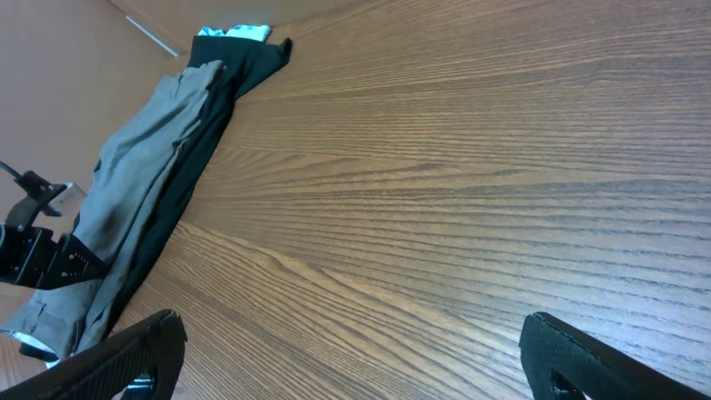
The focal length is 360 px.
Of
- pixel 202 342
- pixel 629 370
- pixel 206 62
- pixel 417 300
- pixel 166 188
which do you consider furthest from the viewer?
pixel 206 62

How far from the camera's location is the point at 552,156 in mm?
269

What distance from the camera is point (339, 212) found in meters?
0.361

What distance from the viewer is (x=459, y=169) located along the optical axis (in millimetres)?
309

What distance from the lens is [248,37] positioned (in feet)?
2.125

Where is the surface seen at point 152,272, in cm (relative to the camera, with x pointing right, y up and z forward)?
(-28.0, -10.5, 50.4)

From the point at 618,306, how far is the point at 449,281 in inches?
4.06

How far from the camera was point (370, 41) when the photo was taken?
0.465 meters

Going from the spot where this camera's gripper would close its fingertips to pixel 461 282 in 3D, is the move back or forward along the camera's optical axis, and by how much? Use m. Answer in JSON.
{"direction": "forward", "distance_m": 0.170}

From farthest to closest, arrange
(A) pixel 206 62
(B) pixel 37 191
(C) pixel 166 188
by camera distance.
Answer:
1. (A) pixel 206 62
2. (C) pixel 166 188
3. (B) pixel 37 191

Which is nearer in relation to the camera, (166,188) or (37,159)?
(166,188)

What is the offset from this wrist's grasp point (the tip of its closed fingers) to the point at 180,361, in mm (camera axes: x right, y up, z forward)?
(-45, -8, -1)

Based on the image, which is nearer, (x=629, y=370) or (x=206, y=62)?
(x=629, y=370)

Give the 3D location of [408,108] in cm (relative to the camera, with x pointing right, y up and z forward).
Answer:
(5.8, 9.3, 37.4)

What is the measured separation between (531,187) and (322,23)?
42.7 centimetres

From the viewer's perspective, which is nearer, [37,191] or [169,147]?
[37,191]

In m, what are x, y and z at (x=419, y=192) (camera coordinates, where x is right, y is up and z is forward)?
(0.060, 0.005, 0.321)

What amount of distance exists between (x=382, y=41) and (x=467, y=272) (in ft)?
1.036

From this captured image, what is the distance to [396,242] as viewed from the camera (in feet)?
1.020

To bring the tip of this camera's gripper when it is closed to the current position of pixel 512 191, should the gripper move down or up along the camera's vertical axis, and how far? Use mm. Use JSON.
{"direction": "up", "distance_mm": 40}

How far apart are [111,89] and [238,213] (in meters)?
0.626

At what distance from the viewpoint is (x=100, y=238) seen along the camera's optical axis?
1.819 ft

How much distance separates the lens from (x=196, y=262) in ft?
1.501

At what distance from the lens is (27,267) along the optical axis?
39.7 cm

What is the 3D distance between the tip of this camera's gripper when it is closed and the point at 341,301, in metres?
0.226

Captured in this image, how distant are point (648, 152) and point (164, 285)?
525mm

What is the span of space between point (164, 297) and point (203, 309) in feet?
0.293
